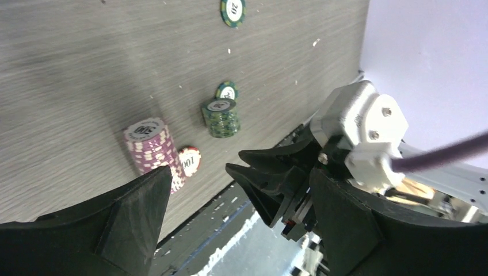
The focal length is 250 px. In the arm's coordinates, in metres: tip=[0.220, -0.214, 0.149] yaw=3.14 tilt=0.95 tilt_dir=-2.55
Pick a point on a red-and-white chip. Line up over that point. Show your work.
Red-and-white chip: pixel (190, 157)
Where the gripper would land: (132, 123)
Gap right in the image ≈ 0.066 m
Gap up in the image ≈ -0.062 m
Image right, in the arm's axes = (cos(yaw), sin(yaw)) = (cos(3.14), sin(3.14)) = (-1.000, 0.002)
Image up, in the arm's axes = (-sin(yaw), cos(yaw)) = (-0.002, -1.000)
Move = gap right × image right + gap up × image up = 0.066 × (-1.000, 0.002) + (-0.062) × (-0.002, -1.000) = (-0.066, 0.062) m
New position = tip + move = (0.220, -0.214) + (-0.066, 0.062) = (0.154, -0.152) m
Distance to move = √((-0.066)² + 0.062²) = 0.091 m
Lined up before moving (within 0.02 m)? 0.091 ≥ 0.02, so no
